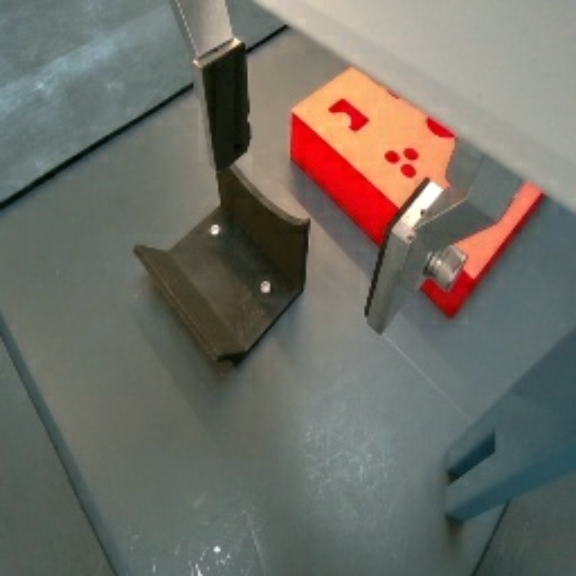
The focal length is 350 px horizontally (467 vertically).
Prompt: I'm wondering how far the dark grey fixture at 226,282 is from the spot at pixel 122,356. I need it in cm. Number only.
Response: 10.5

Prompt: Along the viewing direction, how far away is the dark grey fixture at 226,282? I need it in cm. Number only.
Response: 33.9

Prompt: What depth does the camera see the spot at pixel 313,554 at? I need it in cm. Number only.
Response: 24.8

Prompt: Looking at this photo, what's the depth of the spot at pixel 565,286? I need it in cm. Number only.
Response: 34.9

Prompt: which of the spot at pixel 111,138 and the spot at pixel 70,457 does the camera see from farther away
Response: spot at pixel 111,138

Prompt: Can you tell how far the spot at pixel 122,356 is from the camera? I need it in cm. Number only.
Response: 31.3

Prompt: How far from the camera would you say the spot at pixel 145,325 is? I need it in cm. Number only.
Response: 32.6

